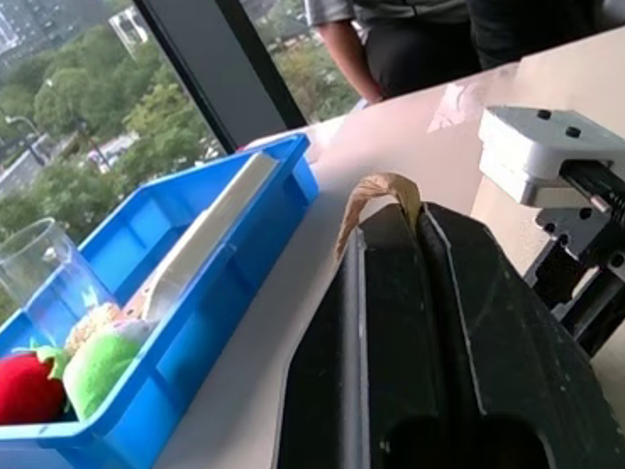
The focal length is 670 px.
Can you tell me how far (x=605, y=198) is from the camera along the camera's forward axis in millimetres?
234

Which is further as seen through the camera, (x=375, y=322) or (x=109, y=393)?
(x=109, y=393)

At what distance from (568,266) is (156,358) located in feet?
0.90

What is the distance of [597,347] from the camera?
0.29 m

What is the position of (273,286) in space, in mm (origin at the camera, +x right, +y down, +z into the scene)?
(-31, 42, 540)

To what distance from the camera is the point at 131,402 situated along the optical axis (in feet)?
1.40

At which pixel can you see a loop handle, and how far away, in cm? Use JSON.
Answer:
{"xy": [375, 187], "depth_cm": 11.5}

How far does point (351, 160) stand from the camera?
2.256 ft

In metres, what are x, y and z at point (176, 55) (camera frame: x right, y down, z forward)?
(-0.270, -0.355, 1.336)

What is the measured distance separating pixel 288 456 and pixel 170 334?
1.344 ft

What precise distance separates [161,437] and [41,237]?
0.673 ft

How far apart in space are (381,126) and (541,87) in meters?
0.18

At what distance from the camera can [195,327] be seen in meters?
0.48

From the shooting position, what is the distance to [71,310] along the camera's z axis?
1.835ft

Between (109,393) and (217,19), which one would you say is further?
(217,19)

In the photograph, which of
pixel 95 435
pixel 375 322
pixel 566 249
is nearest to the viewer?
pixel 375 322

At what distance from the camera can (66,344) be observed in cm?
55.6

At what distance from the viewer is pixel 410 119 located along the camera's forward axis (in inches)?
28.35
